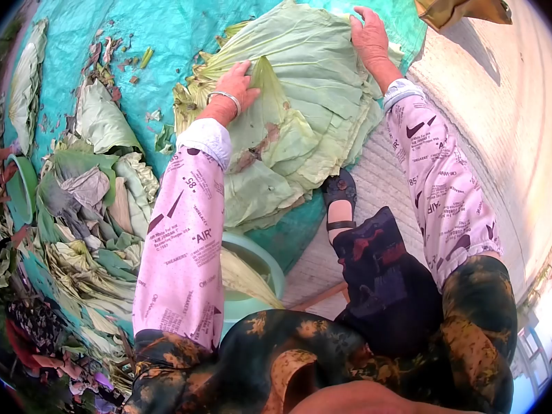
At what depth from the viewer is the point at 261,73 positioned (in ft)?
1.127

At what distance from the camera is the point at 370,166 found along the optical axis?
1.659 ft

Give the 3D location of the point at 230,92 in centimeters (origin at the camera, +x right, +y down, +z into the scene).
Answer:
(-7.4, -18.8, 30.5)

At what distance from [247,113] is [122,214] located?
1.425 ft

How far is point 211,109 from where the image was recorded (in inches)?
11.28

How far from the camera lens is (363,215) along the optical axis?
56.3 cm

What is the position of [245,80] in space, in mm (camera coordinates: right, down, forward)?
(-54, -223, 323)

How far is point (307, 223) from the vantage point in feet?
1.853

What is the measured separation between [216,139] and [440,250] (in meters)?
0.301

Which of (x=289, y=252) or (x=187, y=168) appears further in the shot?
(x=289, y=252)

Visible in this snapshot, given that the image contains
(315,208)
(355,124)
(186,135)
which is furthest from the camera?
(315,208)

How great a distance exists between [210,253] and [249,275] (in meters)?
0.354

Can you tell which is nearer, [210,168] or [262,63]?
[210,168]

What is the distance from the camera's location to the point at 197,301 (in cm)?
18.7

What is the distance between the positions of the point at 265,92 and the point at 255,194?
22.3 cm

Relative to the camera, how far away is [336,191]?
492 mm

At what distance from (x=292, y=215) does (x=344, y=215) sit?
0.134 metres

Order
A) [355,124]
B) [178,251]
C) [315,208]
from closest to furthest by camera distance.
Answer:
[178,251] < [355,124] < [315,208]

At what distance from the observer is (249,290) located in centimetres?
56.7

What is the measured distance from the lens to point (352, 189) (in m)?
0.495

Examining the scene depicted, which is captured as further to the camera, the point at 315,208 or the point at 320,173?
the point at 315,208

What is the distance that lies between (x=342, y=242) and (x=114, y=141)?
573 millimetres

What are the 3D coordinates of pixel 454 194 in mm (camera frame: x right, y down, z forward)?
(204, -14, 177)
